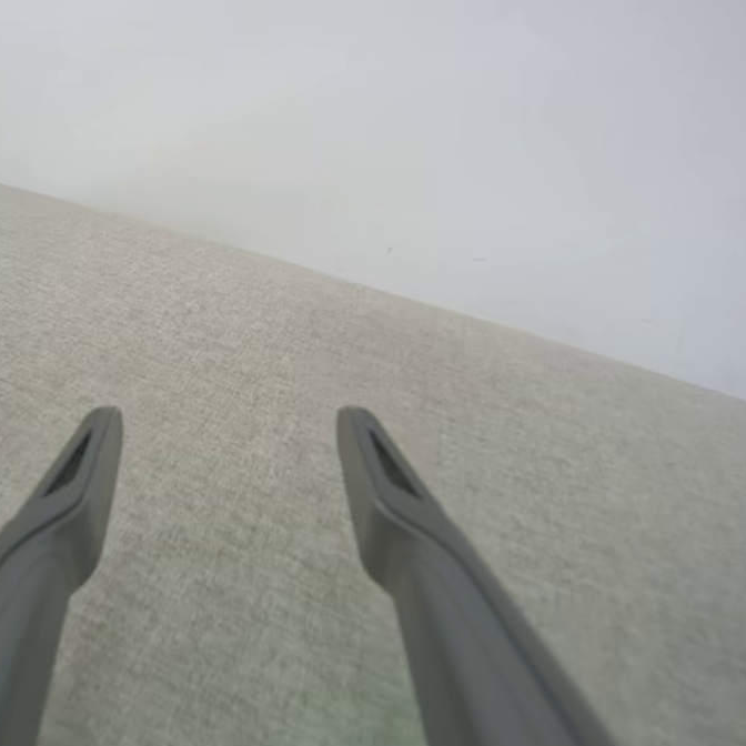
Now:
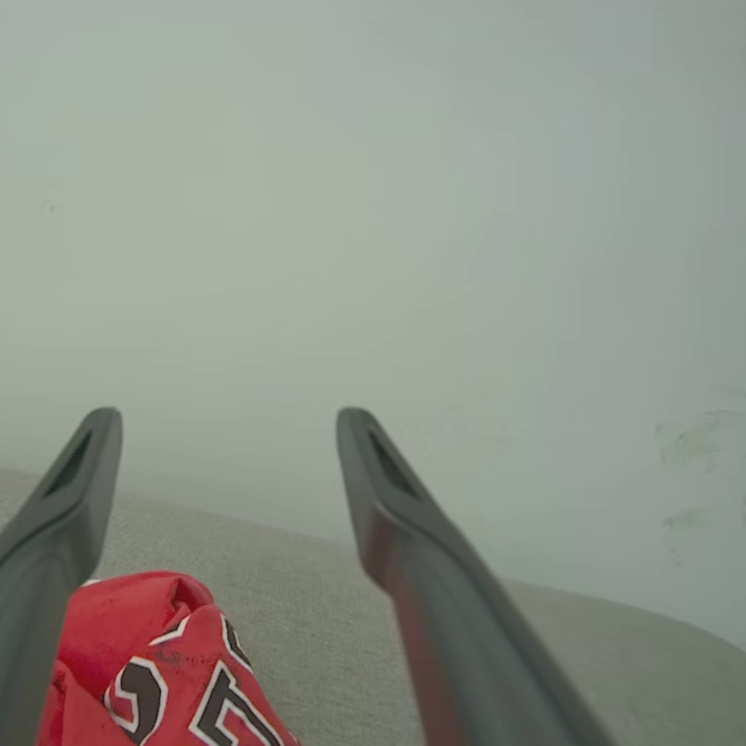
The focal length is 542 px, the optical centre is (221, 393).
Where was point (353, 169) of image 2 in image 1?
out of view
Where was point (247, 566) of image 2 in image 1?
[343, 317]
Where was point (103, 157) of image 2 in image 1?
out of view
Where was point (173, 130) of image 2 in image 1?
out of view
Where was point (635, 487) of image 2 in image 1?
out of view
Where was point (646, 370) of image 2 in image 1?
out of view
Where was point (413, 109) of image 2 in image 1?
out of view
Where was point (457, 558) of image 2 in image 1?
on the gripper
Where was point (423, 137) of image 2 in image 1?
out of view
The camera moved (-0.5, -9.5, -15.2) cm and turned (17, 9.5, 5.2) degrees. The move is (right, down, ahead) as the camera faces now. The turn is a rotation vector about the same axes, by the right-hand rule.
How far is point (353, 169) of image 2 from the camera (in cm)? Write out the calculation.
Match in image 1: out of view, so can't triangulate
Estimated depth ≈ 55.2 cm
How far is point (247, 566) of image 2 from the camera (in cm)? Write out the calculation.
Match in image 1: (343, 317)
Lens distortion: small
With the camera's turn undone = (343, 317) rotated by (-17, -9.5, -5.2) degrees = (251, 473)
Shift in y = 473 - 566 = -93 px
Pixels from centre = 473 - 393 = 80 px
Depth = (focal length * move down - pixels from centre * move ahead) / shift = (542 * (-9.5) - 80 * (-15.2)) / (-93) = (-5149 - (-1216)) / (-93) = -3933 / (-93) = 42.3 cm
